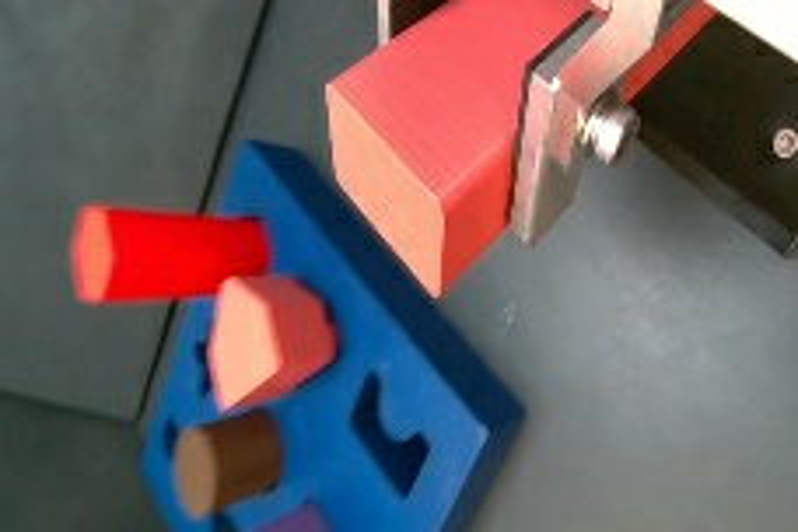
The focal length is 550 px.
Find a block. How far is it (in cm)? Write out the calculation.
Location: (271, 334)
Endpoints: (211, 343), (334, 343)
Size in pixels = 334 − 211 = 123 px
True size ≈ 6.8 cm
Depth = focal length × true size ÷ size in pixels = 550 × 6.8 ÷ 123 = 30.4 cm
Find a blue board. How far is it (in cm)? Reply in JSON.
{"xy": [425, 404], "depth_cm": 29.3}
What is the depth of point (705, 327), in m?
0.27
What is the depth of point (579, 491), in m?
0.30
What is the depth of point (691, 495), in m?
0.27
